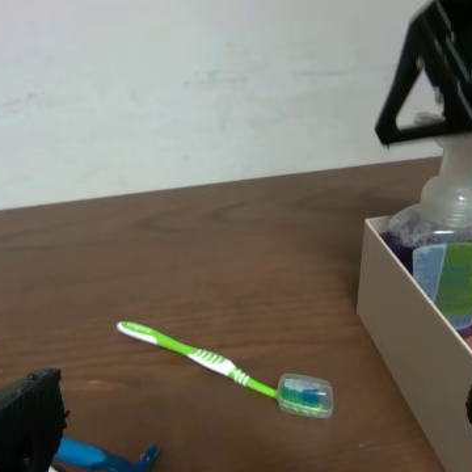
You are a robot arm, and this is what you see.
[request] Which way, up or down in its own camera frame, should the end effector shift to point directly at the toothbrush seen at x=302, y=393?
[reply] Direction: down.
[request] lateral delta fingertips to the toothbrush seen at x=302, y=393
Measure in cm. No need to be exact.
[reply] It's 3 cm to the right.
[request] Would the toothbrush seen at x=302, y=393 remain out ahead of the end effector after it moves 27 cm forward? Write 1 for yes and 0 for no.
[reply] 0
